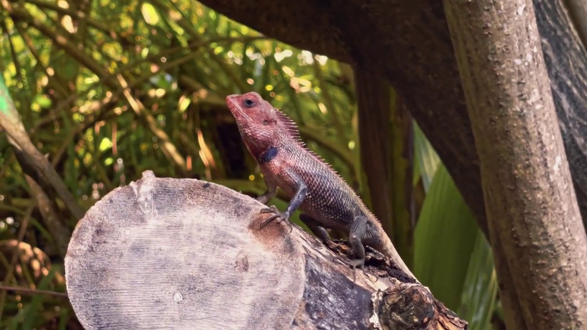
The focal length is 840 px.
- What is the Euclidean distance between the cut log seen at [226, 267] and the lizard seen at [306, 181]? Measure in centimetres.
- Just about 10.5 cm.
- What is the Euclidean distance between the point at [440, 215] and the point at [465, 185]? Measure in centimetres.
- Just about 4.4 cm.
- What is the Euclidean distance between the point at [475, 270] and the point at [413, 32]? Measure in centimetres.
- Just about 17.9 cm.
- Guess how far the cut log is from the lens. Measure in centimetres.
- Its depth is about 34.7 cm.
